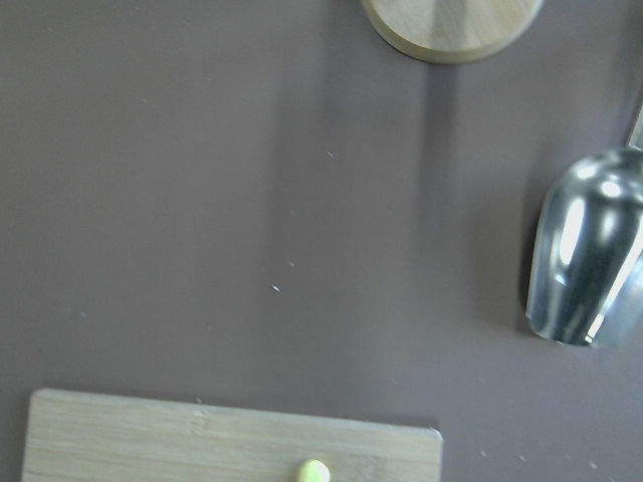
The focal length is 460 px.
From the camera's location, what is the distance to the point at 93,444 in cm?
36.9

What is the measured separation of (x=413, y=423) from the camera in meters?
0.362

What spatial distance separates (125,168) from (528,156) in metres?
0.334

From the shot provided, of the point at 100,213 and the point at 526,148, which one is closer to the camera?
the point at 526,148

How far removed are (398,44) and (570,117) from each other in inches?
5.81

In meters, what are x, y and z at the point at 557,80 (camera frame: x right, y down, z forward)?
(0.186, -0.126, 0.367)

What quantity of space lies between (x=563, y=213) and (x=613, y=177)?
1.71 inches

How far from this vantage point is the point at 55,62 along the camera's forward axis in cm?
41.2

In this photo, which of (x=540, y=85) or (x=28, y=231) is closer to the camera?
(x=540, y=85)

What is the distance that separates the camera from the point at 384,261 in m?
0.372

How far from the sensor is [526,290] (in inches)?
14.16

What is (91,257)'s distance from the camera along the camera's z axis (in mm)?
398

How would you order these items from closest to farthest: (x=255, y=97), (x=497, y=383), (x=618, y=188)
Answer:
(x=618, y=188) → (x=497, y=383) → (x=255, y=97)

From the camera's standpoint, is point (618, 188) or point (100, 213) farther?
point (100, 213)

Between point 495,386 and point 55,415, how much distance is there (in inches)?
13.80

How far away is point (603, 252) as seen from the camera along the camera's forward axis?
1.094 feet

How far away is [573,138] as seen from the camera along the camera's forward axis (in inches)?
14.30

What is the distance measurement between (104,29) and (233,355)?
306 millimetres

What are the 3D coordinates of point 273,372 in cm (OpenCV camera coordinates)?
(-4.0, 10.7, 37.5)

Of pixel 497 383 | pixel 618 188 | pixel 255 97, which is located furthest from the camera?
pixel 255 97

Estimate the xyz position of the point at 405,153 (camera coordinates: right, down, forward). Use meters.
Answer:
(0.067, -0.070, 0.376)

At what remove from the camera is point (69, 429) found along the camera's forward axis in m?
0.372

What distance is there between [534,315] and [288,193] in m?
0.211
